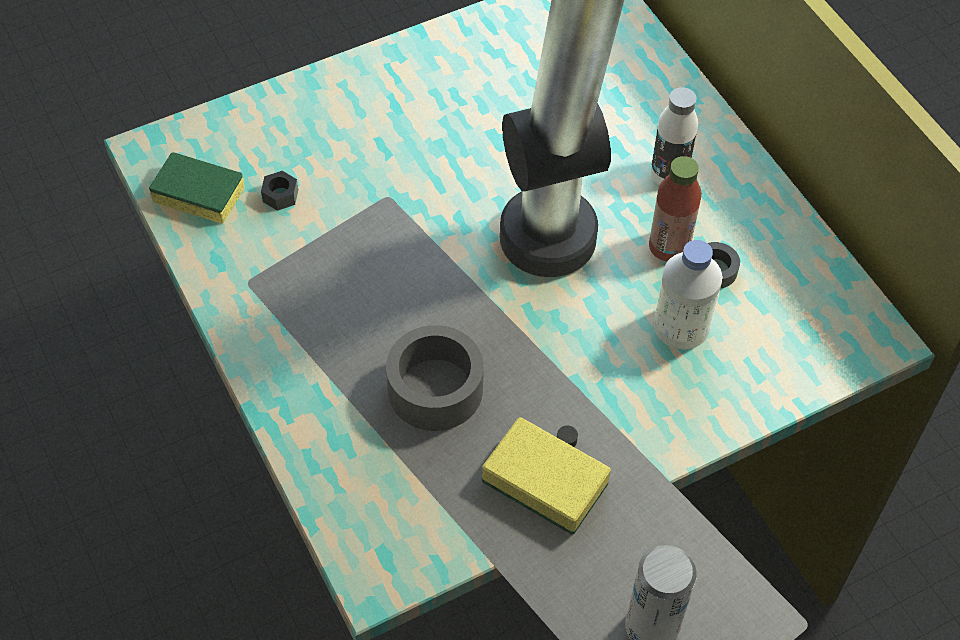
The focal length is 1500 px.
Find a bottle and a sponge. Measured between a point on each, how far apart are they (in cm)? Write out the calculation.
Bottle: at (688, 297), depth: about 157.1 cm
Sponge: at (545, 475), depth: about 152.5 cm
Gap in the image plane: about 23.6 cm
Depth gap = 157.1 - 152.5 = 4.6 cm
Distance = sqrt(gap in the image plane^2 + depth gap^2) = sqrt(23.6^2 + 4.6^2) = 24.0 cm
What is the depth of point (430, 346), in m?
1.617
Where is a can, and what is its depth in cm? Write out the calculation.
Location: (660, 594)
Edges: (633, 588), (688, 601)
Apparent size = sqrt((688 - 633)^2 + (601 - 588)^2) = 57 px
Actual size: about 5.1 cm
Distance from the camera = focal length * actual size / apparent size = 1500 * 5.1 / 57 = 134.2 cm
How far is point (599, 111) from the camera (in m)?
1.561
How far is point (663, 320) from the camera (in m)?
1.628
